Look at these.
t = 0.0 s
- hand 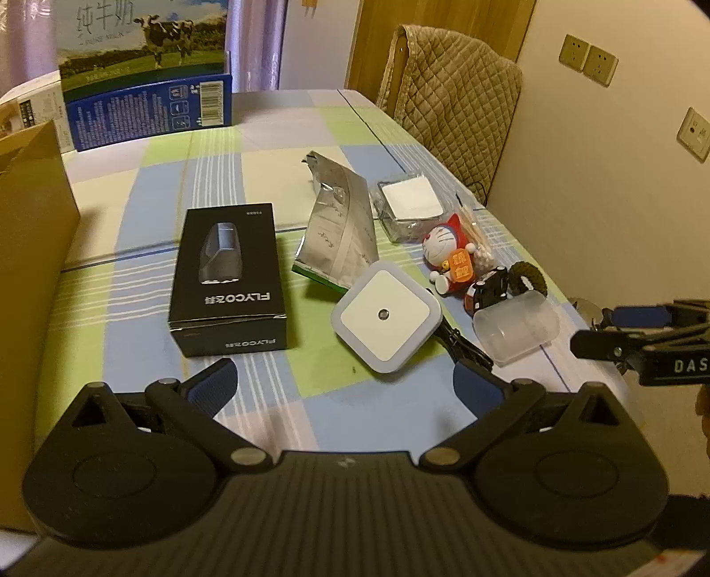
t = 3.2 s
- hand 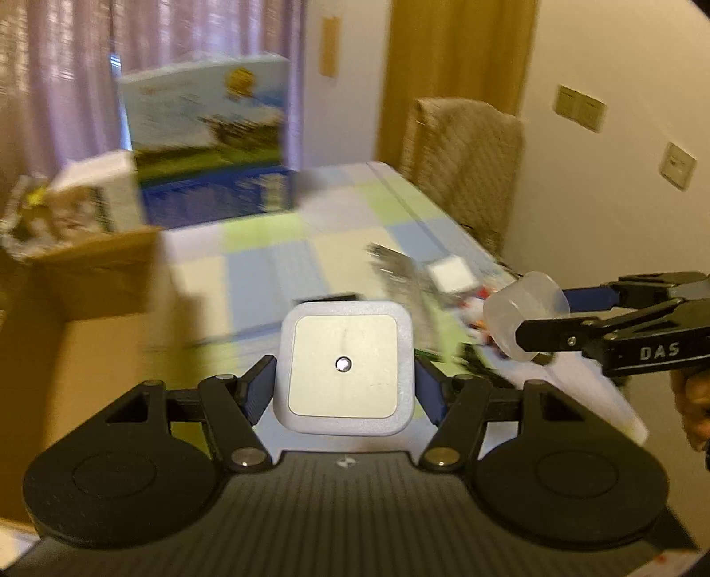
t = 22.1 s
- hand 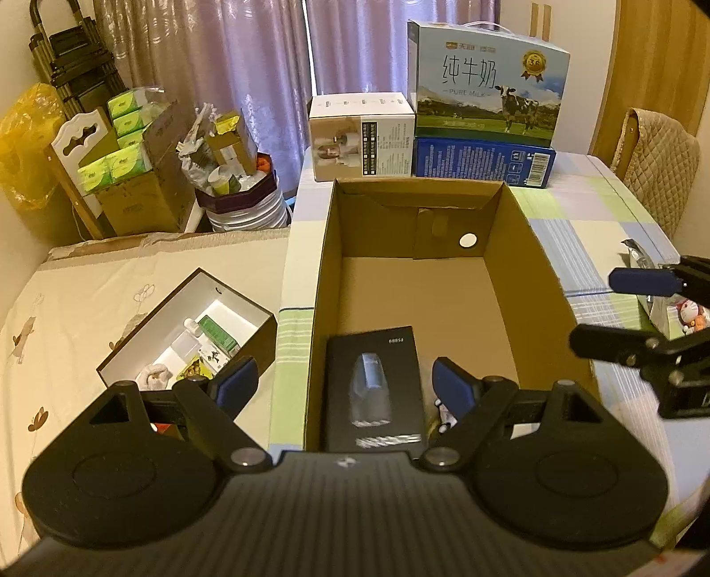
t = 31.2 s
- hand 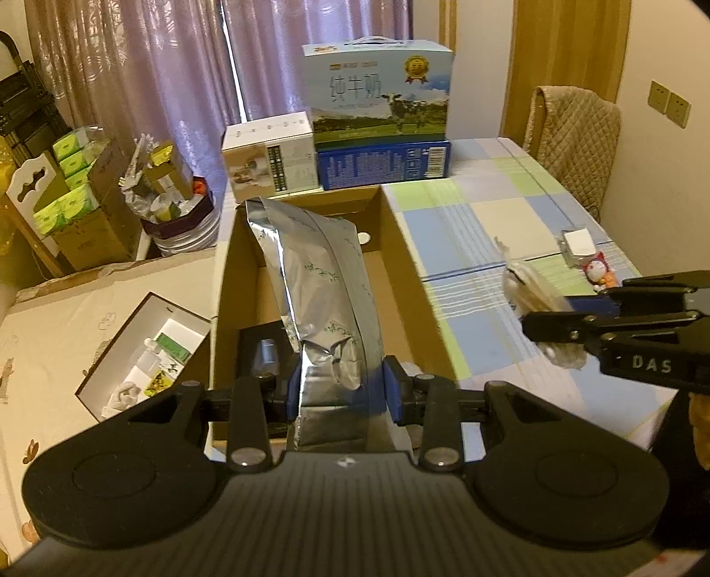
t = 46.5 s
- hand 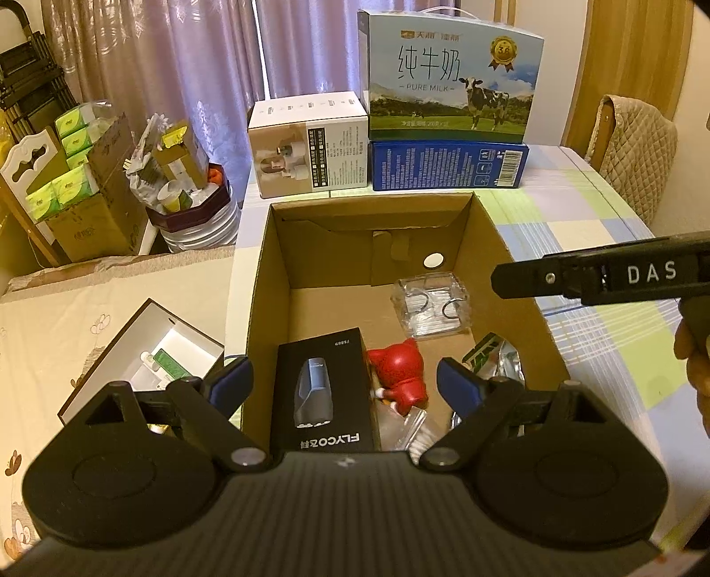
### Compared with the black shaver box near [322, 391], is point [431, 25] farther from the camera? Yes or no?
Yes

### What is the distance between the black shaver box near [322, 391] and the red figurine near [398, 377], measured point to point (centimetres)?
My estimate is 7.8 cm.

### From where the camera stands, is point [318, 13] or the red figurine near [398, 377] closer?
Looks like the red figurine near [398, 377].

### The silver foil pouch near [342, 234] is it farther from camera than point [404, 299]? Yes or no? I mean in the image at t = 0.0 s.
Yes

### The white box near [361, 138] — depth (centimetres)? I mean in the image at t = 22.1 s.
It's 53.1 cm away.

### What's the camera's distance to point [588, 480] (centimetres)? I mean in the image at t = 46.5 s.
Approximately 4.2 cm.

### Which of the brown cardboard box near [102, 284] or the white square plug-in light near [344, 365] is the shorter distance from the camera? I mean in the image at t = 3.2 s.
I'd say the white square plug-in light.

